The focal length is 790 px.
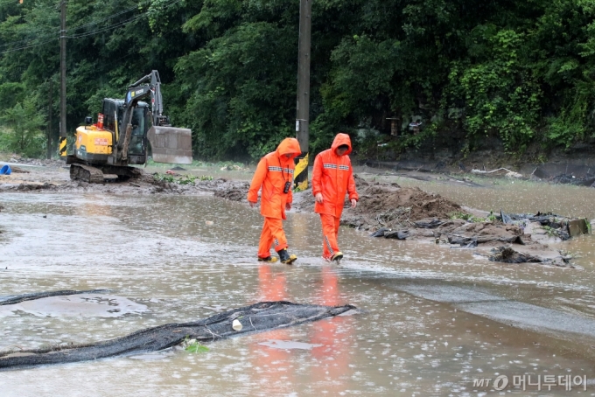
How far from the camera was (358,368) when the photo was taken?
5.60m

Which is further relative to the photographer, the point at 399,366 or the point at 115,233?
the point at 115,233

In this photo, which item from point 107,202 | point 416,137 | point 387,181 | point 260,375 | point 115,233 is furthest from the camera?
point 416,137

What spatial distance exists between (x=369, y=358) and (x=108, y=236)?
7.22 m

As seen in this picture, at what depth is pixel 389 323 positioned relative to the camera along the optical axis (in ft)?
22.7

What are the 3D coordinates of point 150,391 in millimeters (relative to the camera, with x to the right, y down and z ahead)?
(-932, 1227, 5012)

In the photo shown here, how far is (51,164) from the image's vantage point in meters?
39.6

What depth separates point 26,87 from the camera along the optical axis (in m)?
56.8

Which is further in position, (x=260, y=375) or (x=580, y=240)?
(x=580, y=240)

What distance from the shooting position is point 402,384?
525 cm

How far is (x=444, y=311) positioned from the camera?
7.35 m

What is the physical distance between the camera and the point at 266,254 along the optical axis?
10336mm

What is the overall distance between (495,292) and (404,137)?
26.3 meters

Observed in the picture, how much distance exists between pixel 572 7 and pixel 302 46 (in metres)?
14.3

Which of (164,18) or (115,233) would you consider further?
(164,18)

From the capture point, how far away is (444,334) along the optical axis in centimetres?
651

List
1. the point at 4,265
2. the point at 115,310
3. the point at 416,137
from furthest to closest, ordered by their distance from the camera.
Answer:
1. the point at 416,137
2. the point at 4,265
3. the point at 115,310

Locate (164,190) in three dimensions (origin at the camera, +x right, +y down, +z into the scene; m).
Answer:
(-3.73, -0.23, 22.03)

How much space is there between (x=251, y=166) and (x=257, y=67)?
16.1 feet

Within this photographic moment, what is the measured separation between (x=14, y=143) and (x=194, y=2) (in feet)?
48.0

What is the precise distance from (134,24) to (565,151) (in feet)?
93.5

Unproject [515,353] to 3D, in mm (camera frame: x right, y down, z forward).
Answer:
(1644, 1169, 5934)

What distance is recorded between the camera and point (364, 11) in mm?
34656
